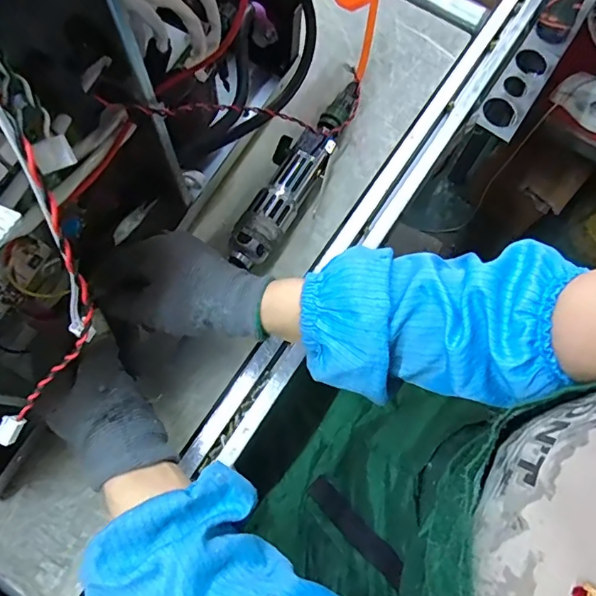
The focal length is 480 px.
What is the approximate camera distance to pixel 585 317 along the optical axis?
267 mm

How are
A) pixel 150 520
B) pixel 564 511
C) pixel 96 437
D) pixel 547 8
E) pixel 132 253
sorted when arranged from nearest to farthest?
pixel 564 511 < pixel 150 520 < pixel 96 437 < pixel 132 253 < pixel 547 8

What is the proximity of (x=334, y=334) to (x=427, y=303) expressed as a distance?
6.7 centimetres

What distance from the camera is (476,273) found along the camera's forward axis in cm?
30.3

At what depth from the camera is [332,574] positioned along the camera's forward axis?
0.456 meters

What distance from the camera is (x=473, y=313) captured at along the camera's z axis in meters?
0.310

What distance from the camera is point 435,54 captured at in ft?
1.775

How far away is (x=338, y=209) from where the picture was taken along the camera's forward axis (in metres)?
0.488

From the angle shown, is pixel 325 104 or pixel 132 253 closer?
pixel 132 253

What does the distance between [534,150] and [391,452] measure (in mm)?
903

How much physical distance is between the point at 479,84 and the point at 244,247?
1.084 feet

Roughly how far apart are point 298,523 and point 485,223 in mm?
1087

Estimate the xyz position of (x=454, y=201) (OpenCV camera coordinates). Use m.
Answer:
(0.425, -0.261, 1.293)

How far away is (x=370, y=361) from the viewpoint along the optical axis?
1.051 feet

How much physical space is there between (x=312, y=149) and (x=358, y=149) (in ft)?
0.211

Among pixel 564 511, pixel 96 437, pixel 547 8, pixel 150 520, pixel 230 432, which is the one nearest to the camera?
pixel 564 511

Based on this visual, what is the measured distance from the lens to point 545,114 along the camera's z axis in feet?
3.266

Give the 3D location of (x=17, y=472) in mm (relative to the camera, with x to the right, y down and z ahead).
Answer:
(-237, 147, 409)

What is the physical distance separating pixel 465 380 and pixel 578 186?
3.204 feet

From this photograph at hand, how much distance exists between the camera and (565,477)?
223mm

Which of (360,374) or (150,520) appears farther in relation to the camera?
(360,374)

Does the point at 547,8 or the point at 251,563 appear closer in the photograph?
the point at 251,563

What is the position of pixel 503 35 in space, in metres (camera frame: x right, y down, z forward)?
(0.244, -0.312, 0.567)
